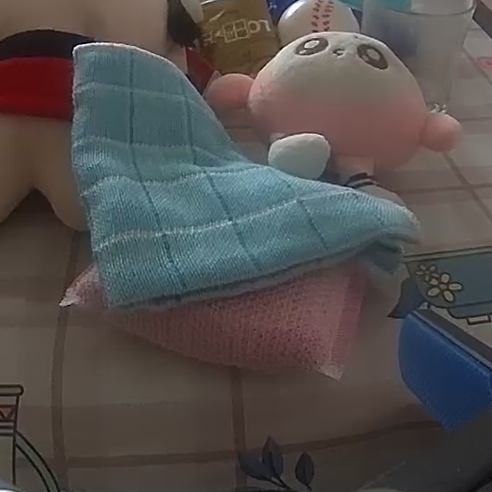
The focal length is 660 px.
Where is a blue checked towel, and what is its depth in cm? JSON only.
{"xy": [196, 201], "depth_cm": 26.0}
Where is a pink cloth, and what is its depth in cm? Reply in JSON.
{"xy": [257, 325], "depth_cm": 23.5}
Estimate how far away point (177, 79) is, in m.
0.320
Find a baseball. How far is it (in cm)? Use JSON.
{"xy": [315, 15], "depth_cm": 41.5}
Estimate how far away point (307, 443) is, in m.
0.241
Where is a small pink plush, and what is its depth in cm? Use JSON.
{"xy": [337, 104], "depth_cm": 32.3}
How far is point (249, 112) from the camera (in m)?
0.357
